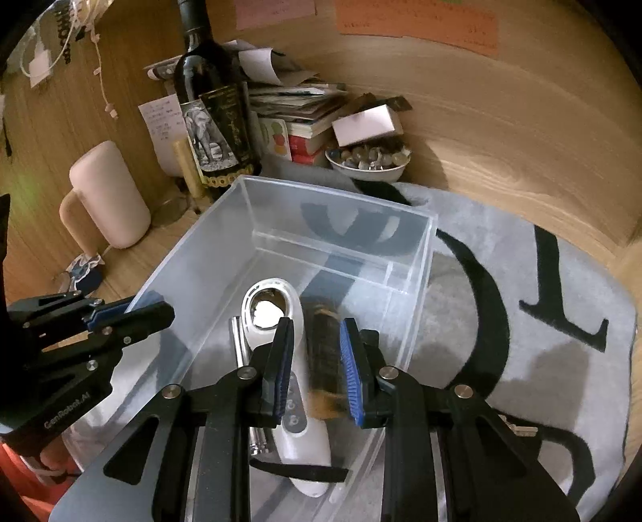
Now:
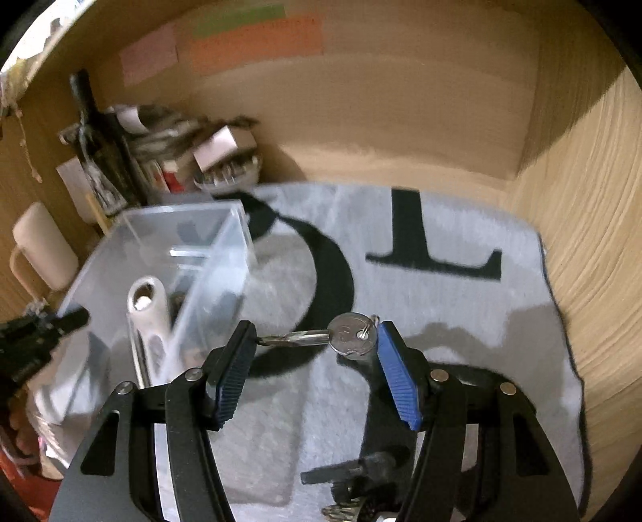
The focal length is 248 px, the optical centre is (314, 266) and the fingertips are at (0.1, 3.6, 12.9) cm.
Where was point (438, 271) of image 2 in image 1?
[568, 332]
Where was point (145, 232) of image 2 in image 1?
[264, 208]
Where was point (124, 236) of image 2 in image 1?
[236, 207]
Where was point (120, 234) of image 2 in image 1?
[231, 203]
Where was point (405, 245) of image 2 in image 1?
[548, 298]
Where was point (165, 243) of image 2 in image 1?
[294, 228]
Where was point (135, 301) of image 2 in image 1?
[253, 307]
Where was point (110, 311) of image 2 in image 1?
[201, 304]
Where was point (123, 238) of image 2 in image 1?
[235, 209]
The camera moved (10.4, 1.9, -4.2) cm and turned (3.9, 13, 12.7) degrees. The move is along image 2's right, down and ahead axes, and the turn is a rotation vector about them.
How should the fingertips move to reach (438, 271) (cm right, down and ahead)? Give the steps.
Same point in image 1: (568, 332)
Lens distortion: too large to triangulate
Depth ≈ 24.0 cm
Right of the camera ≈ 13.1 cm
Down from the camera ≈ 0.5 cm
Offset = (right, down, depth) − fingertips = (13.1, 0.5, 24.0) − (0.1, 3.6, 12.9) = (13.0, -3.1, 11.1) cm
If I closed now, would that point be between the fingertips? no
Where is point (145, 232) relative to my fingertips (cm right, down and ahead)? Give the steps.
Same point in image 1: (264, 208)
Lens distortion: too large to triangulate
Depth ≈ 24.1 cm
Right of the camera ≈ -20.0 cm
Down from the camera ≈ -4.0 cm
Offset = (right, down, depth) − fingertips = (-20.0, -4.0, 24.1) − (0.1, 3.6, 12.9) = (-20.1, -7.6, 11.2) cm
If I closed now, would that point be between the fingertips? no
